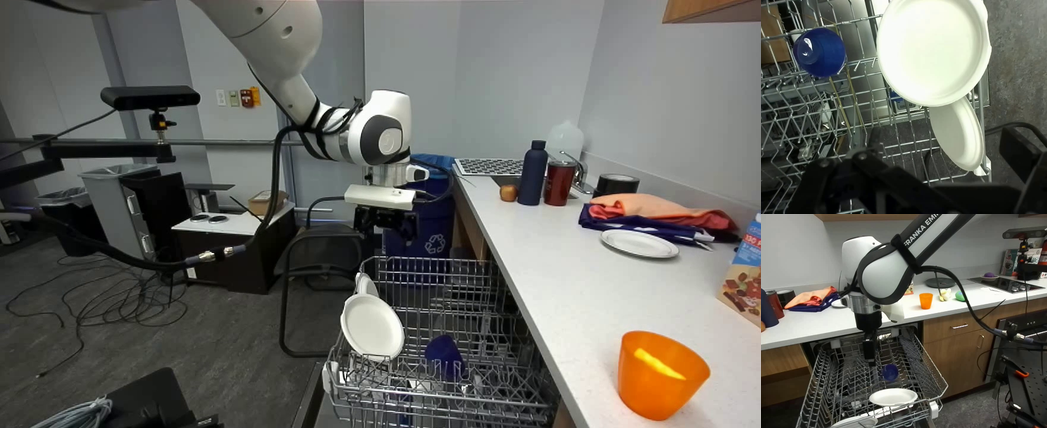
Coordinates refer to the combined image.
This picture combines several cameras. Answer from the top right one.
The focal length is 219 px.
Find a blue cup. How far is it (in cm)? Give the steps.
Position in the image: (820, 52)
Edge pixels: (796, 61), (844, 45)
Size in pixels = √((844 − 796)² + (61 − 45)²) = 51 px
Actual size ≈ 7.7 cm
Distance = focal length × actual size ÷ size in pixels = 219 × 7.7 ÷ 51 = 33.1 cm
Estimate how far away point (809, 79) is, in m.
0.432
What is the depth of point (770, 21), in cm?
43.5
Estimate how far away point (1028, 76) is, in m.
1.084
